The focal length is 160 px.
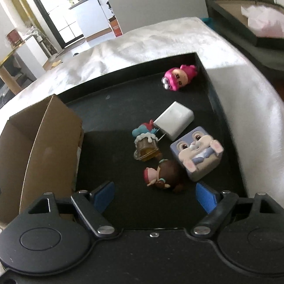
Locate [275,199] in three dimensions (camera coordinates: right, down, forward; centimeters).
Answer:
(14.7, 6.4, 12.7)

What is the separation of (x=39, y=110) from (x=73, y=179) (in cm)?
13.2

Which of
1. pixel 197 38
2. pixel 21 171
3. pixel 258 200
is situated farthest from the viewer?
pixel 197 38

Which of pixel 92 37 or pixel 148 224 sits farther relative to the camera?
pixel 92 37

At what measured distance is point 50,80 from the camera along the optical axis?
21.94 inches

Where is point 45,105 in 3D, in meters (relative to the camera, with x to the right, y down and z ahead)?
(-0.157, -0.058, 0.226)

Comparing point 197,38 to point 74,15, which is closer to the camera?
point 197,38

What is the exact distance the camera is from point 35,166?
15.9 cm

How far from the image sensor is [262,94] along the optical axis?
0.656 feet

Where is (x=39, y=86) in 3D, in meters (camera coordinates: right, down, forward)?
(-0.455, -0.240, 0.584)

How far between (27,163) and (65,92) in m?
0.18

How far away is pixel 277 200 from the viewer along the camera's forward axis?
126 mm

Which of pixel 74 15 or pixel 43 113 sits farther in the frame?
pixel 74 15

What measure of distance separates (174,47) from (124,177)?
350 mm

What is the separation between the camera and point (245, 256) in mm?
35

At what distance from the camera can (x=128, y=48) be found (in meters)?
0.45

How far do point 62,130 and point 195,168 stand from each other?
0.606 feet

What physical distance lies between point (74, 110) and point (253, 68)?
38.4 centimetres

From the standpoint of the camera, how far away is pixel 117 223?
182 mm

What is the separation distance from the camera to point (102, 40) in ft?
6.86

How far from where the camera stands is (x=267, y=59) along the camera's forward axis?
27.3cm

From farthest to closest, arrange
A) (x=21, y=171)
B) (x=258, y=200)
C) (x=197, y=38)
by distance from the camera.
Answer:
(x=197, y=38), (x=21, y=171), (x=258, y=200)

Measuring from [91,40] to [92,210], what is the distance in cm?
297.1
